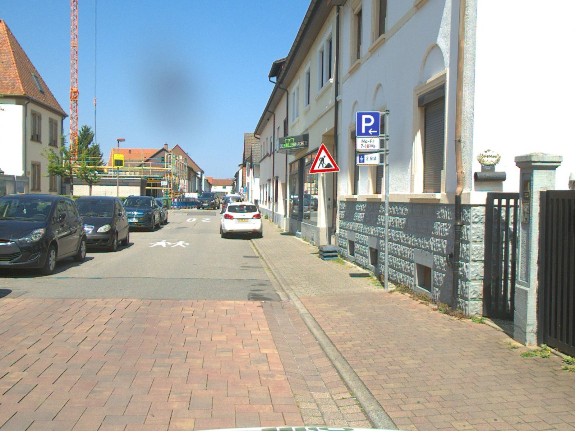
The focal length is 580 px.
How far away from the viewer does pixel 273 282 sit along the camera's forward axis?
38.6 feet

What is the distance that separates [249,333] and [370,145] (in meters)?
4.53

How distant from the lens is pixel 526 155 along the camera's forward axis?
24.8ft

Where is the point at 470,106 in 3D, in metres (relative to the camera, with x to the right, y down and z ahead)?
(2.39, -1.36, 7.61)

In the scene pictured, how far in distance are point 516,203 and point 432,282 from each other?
2.31 meters

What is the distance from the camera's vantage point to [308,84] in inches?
921

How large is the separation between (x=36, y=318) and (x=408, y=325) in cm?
485

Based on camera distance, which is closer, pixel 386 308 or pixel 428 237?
pixel 386 308

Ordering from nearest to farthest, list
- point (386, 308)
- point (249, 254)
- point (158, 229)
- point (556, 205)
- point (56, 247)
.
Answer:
point (556, 205) → point (386, 308) → point (56, 247) → point (249, 254) → point (158, 229)

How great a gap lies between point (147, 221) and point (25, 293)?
1846cm

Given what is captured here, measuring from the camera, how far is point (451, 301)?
814 centimetres

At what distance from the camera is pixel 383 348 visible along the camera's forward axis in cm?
624

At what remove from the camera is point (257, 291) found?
1052cm

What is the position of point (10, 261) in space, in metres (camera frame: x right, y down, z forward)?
(-5.46, 0.87, 11.36)

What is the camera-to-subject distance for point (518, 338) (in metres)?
6.35

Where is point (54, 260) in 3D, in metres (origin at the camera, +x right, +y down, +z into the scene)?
(-4.92, 0.90, 12.15)

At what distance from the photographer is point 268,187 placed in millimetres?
43493

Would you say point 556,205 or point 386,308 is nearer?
point 556,205

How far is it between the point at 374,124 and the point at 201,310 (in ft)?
14.4

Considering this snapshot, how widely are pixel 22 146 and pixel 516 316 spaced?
38.3 metres

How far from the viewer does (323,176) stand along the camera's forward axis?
19132 millimetres

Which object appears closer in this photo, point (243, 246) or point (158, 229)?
point (243, 246)

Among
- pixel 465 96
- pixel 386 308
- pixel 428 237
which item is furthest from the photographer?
pixel 428 237
